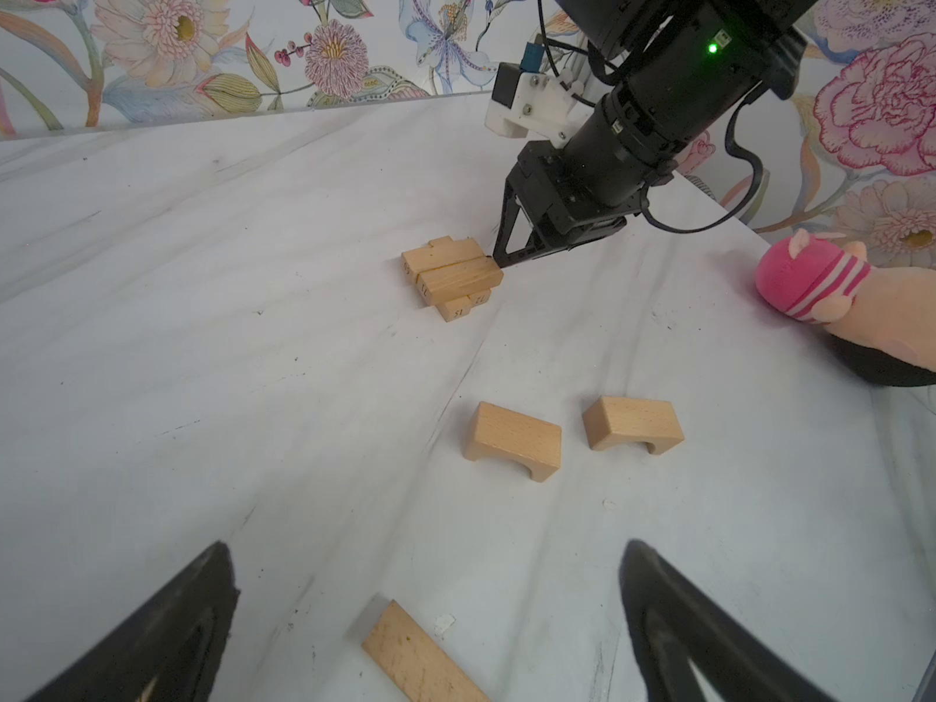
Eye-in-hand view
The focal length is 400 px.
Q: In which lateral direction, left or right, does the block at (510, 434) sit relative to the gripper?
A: right
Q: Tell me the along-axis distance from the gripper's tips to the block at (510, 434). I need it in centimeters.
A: around 14.7 cm
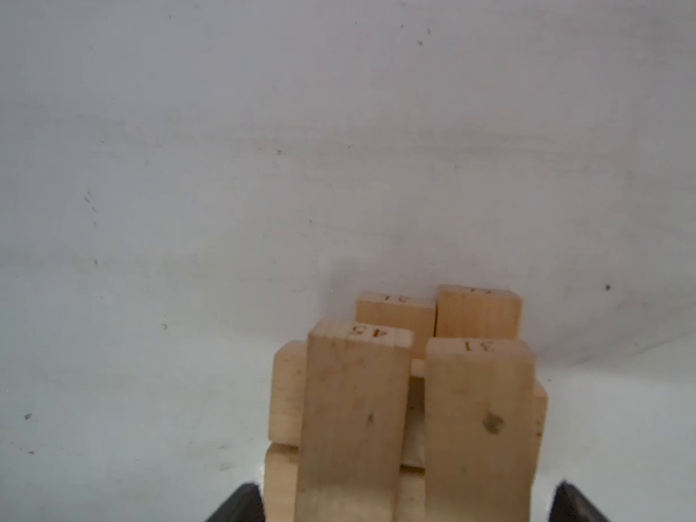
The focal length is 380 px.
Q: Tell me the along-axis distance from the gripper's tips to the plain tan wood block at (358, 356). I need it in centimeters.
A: around 1.2 cm
